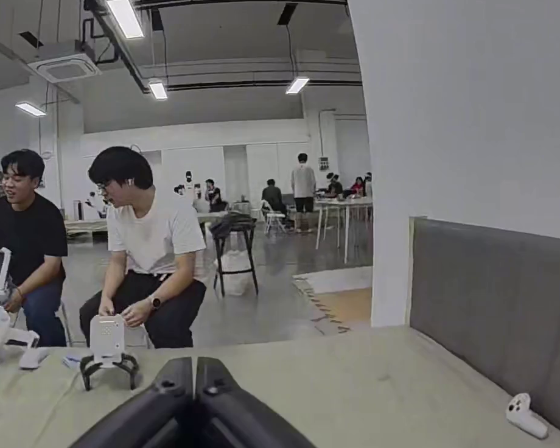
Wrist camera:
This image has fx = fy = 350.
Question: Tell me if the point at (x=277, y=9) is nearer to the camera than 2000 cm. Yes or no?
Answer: Yes.

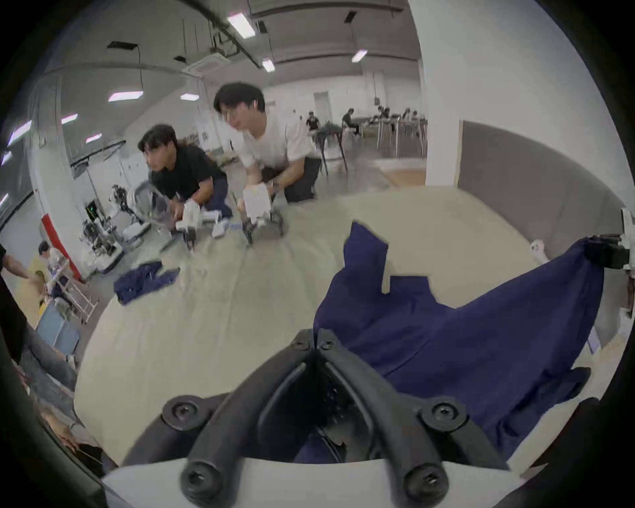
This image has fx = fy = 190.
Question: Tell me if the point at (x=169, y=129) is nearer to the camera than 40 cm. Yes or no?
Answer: No.

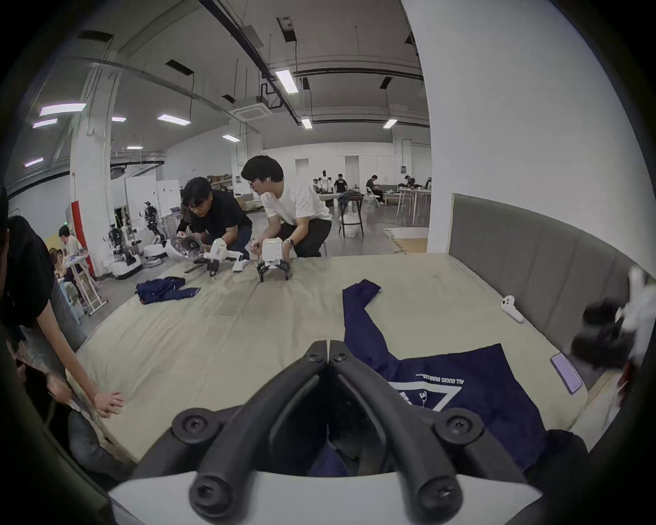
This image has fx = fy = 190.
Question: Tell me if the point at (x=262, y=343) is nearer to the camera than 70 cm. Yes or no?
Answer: Yes.

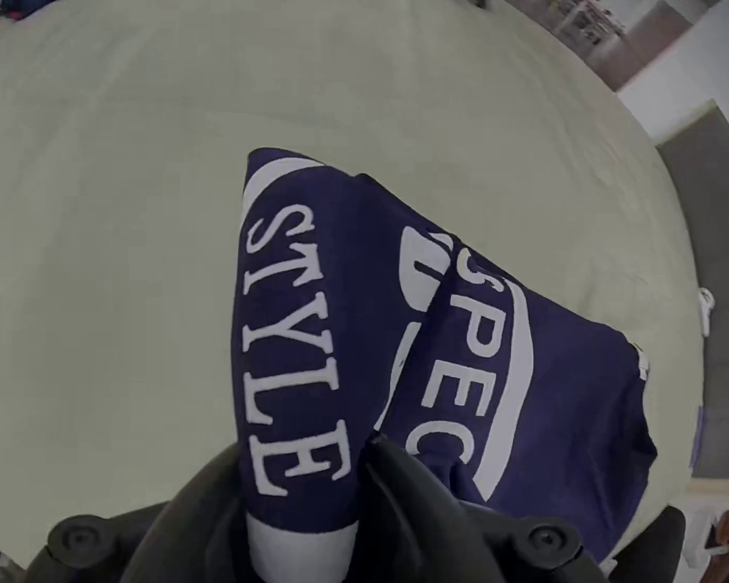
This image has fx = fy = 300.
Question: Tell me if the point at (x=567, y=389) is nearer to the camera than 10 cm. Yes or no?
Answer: No.

